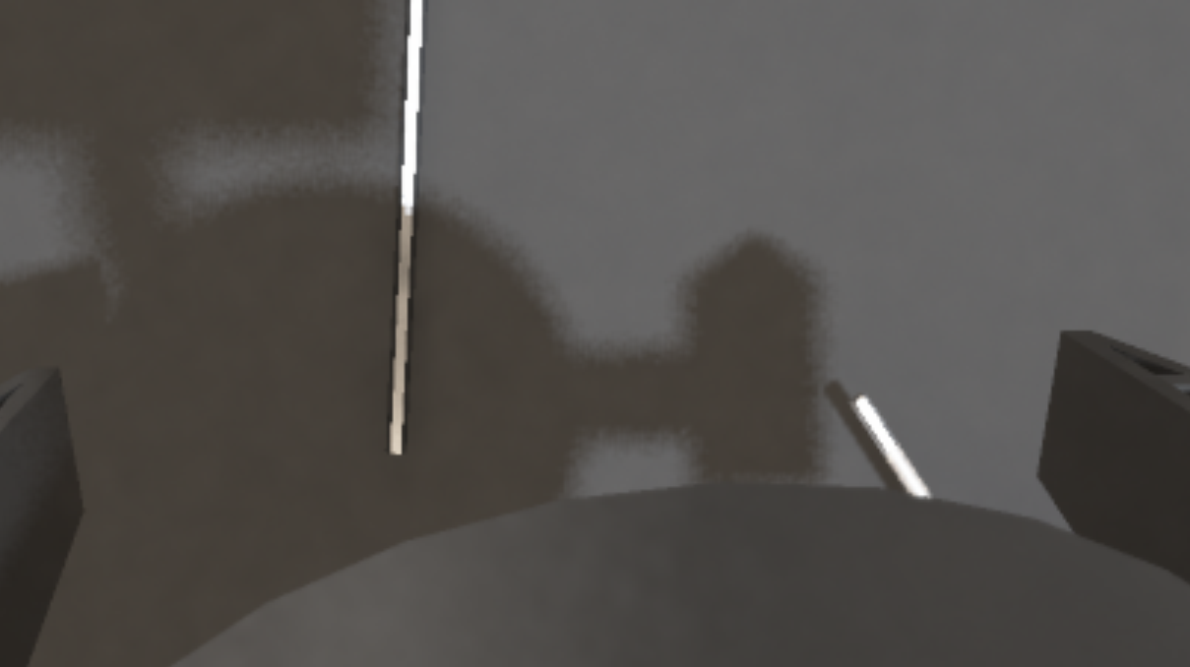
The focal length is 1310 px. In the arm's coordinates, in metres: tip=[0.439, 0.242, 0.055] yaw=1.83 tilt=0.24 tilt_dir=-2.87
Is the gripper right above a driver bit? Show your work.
Driver bit: pixel (406, 216)
Where the gripper would land: (521, 302)
Error right in the image ≈ -0.019 m
Error up in the image ≈ 0.015 m
Image right, in the arm's axes = (cos(yaw), sin(yaw)) = (cos(1.83), sin(1.83)) = (-0.256, 0.967)
Image up, in the arm's axes = (-sin(yaw), cos(yaw)) = (-0.967, -0.256)
Move = error right × image right + error up × image up = -0.019 × (-0.256, 0.967) + 0.015 × (-0.967, -0.256) = (-0.010, -0.022) m
New position = tip + move = (0.439, 0.242) + (-0.010, -0.022) = (0.429, 0.220) m
Distance to move = √((-0.010)² + (-0.022)²) = 0.024 m
Lined up (within 0.02 m)? 0.024 ≥ 0.02, so no
